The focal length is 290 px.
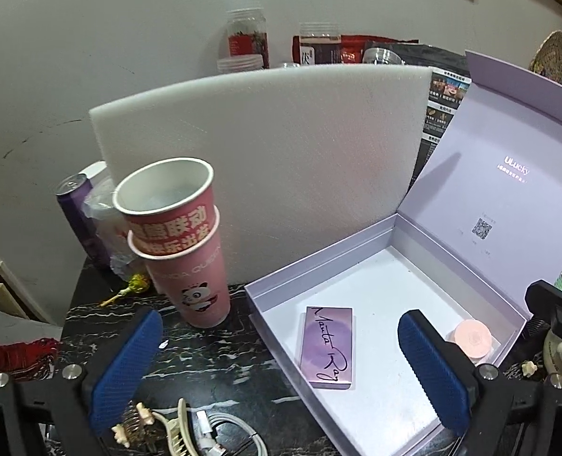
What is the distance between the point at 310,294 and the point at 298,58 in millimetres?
350

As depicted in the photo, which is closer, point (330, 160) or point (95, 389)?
point (95, 389)

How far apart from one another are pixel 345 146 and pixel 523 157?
22.0cm

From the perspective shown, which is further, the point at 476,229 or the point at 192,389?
the point at 476,229

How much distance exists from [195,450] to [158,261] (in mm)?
182

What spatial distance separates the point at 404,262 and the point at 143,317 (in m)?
0.351

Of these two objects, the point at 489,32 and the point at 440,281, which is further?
the point at 489,32

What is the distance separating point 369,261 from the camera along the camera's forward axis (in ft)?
1.230

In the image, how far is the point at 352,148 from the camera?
284mm

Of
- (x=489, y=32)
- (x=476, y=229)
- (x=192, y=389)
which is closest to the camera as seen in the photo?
(x=192, y=389)

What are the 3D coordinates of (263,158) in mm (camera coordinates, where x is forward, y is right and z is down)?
(271, -17, -66)

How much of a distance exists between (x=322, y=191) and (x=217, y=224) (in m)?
0.122

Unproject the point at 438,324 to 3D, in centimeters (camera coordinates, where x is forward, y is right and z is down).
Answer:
(28.9, 18.3, 11.2)

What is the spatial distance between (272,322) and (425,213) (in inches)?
8.98

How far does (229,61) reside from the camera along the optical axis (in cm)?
31.7

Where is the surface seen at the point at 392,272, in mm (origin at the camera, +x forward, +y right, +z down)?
(356, 145, 59)

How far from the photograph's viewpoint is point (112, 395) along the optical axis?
6.5 centimetres

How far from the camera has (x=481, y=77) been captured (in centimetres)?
27.9

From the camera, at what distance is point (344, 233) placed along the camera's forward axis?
355mm

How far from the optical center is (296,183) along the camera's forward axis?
0.969 feet

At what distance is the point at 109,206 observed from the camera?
0.968 feet

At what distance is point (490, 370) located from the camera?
6.3 cm

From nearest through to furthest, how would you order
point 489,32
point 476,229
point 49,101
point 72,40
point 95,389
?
point 95,389 → point 476,229 → point 72,40 → point 49,101 → point 489,32
